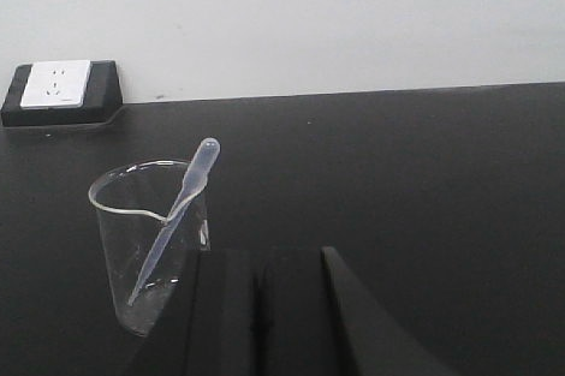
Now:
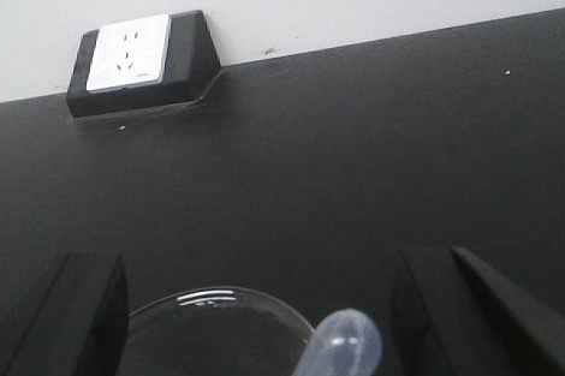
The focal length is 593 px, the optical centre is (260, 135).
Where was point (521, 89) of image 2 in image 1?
[313, 131]
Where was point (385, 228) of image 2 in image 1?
[227, 188]
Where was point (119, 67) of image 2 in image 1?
[48, 93]
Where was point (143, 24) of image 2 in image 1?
[69, 65]
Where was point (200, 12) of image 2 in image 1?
[113, 62]
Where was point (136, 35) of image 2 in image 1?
[63, 72]
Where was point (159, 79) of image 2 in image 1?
[79, 104]
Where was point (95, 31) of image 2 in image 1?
[28, 65]
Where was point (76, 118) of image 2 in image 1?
[6, 127]
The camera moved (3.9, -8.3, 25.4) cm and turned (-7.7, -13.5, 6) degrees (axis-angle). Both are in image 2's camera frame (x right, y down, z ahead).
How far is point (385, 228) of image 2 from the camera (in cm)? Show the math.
Match in image 1: (227, 188)
Lens distortion: small
With the camera's turn undone = (227, 188) rotated by (7.7, 13.5, -6) degrees = (369, 104)
Parallax in y = 104 - 228 = -124 px
Pixels from centre = 104 - 135 = -31 px
Depth = (focal length × move down - pixels from centre × move ahead) / parallax = (593 × (-8.3) - (-31) × 25.4) / (-124) = (-4921.9 - (-787.4)) / (-124) = -4134.5 / (-124) = 33.3 cm
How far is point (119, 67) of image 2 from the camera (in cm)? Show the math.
Match in image 1: (48, 93)
Lens distortion: small
With the camera's turn undone = (48, 93) rotated by (7.7, 13.5, -6) degrees = (187, 31)
Parallax in x = 187 - 119 = 68 px
Pixels from centre = 187 - 260 = -73 px
Depth = (focal length × move right - pixels from centre × move ahead) / parallax = (593 × 3.9 - (-73) × 25.4) / 68 = (2312.7 - (-1854.2)) / 68 = 4166.9 / 68 = 61.3 cm
